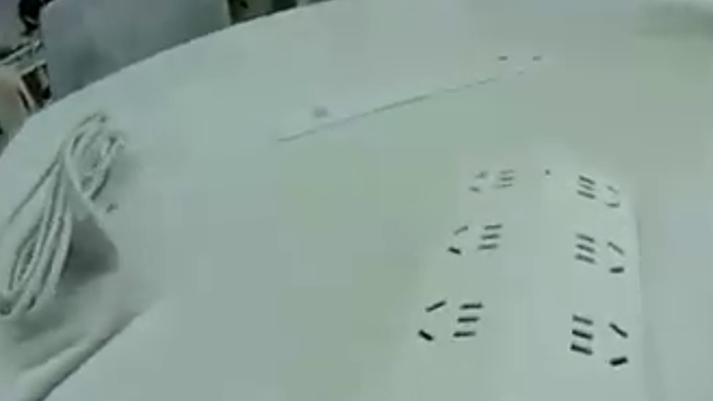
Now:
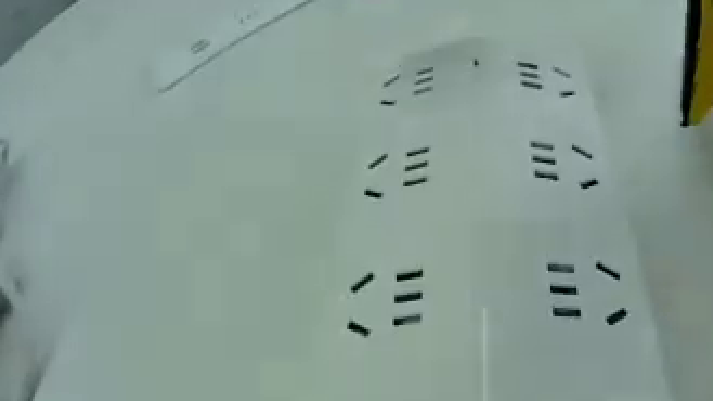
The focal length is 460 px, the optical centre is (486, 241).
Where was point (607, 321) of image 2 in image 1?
[611, 362]
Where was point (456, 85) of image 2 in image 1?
[529, 185]
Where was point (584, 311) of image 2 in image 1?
[594, 351]
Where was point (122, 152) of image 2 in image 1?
[241, 178]
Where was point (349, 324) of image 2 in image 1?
[419, 331]
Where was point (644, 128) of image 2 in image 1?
[676, 244]
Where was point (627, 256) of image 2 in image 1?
[635, 324]
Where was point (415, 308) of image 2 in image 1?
[471, 327]
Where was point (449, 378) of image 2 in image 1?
[491, 372]
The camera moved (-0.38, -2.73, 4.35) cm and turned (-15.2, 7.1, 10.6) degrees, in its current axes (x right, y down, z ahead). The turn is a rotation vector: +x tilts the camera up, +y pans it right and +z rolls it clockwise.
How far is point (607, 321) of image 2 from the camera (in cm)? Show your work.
Same point in image 1: (611, 362)
Lens distortion: small
Without the rotation = (611, 362) rotated by (15.2, -7.1, -10.6) degrees = (557, 218)
Disparity in y = 218 - 321 = -103 px
Pixels from centre = 218 - 241 = -23 px
Depth = (focal length · move down - pixels from centre · move ahead) / disparity = (460 · (-2.73) - (-23) · 4.35) / (-103) = (-1255.8 - (-100.05)) / (-103) = -1155.75 / (-103) = 11.2 cm
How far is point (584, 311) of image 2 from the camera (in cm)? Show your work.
Same point in image 1: (594, 351)
Lens distortion: small
Without the rotation = (594, 351) rotated by (15.2, -7.1, -10.6) degrees = (540, 211)
Disparity in y = 211 - 311 = -100 px
Pixels from centre = 211 - 241 = -30 px
Depth = (focal length · move down - pixels from centre · move ahead) / disparity = (460 · (-2.73) - (-30) · 4.35) / (-100) = (-1255.8 - (-130.5)) / (-100) = -1125.3 / (-100) = 11.3 cm
